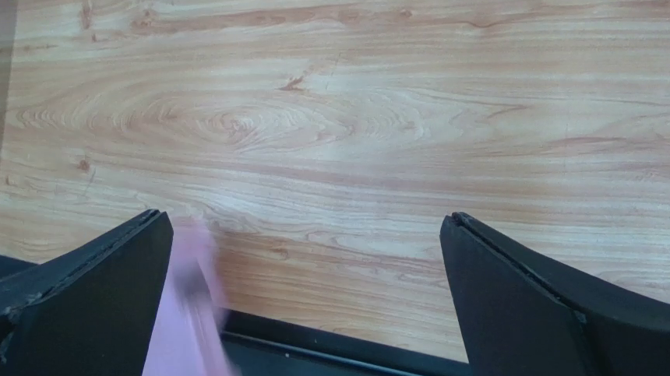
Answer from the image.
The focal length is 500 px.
- In this picture, how far from the camera is the spot at column 645, row 305 in cm? Format: JSON
- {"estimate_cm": 8.3}
- In this picture, how far from the camera is the table @ column 304, row 222 in cm? Format: JSON
- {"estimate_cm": 42.7}
- In this picture, how far from the camera is the spot at column 113, row 8 in cm? Format: JSON
- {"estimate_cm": 52.0}
- In this picture, how far from the camera is the spot at column 6, row 275 in cm? Format: JSON
- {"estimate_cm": 57.1}
- In this picture, how far from the camera is the spot at column 286, row 372 in cm? Format: JSON
- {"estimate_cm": 42.6}
- In this picture, how far from the camera is the spot at column 581, row 370 in cm? Format: JSON
- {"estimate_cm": 7.7}
